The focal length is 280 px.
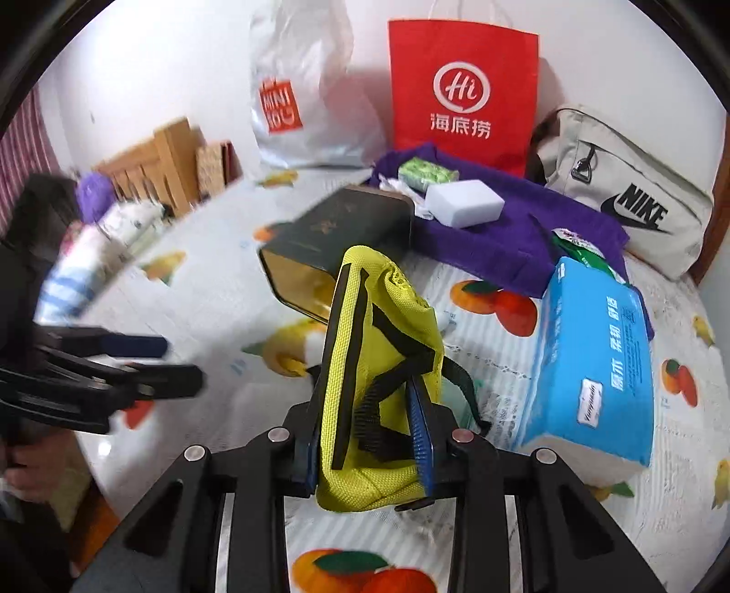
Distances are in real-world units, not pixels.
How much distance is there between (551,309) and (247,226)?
354 mm

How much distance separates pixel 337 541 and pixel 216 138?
0.986m

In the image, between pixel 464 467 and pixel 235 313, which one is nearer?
pixel 464 467

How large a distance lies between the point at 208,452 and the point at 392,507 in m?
0.116

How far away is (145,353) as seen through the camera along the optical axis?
164 millimetres

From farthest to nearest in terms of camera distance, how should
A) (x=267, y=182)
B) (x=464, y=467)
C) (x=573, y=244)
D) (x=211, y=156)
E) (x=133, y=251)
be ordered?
(x=133, y=251)
(x=211, y=156)
(x=267, y=182)
(x=573, y=244)
(x=464, y=467)

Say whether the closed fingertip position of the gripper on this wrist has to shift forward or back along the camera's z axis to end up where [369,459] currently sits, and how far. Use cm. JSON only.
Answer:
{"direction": "back", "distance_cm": 4.2}

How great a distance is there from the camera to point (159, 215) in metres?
0.882

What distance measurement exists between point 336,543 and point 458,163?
1.522ft

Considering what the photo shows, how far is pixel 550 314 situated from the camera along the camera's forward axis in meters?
0.183

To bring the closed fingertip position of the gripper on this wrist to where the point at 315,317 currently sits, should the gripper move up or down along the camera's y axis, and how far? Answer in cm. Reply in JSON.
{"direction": "up", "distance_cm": 3.0}

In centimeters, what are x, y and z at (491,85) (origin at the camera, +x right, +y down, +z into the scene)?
(17.2, -32.3, 28.0)

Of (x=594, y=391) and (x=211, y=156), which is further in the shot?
(x=211, y=156)

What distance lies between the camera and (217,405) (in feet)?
0.576

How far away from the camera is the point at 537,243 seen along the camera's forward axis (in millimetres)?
278

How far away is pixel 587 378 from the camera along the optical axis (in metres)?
0.117

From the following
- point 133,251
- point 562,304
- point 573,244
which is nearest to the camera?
point 562,304

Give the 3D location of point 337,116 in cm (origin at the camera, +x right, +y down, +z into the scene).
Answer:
(-5.2, -29.9, 35.6)

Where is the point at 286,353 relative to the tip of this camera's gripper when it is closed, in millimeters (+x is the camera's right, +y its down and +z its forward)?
(-66, -3, 77)

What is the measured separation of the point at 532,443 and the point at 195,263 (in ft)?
1.205

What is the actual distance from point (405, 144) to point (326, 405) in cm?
46.2

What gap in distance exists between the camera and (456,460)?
0.069m

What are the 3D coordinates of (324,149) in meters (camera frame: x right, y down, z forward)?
(-0.077, -0.264, 0.405)

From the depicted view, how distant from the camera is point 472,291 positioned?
9.55 inches

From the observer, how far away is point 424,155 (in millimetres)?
381

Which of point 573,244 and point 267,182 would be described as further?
point 267,182

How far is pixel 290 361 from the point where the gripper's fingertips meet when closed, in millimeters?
95
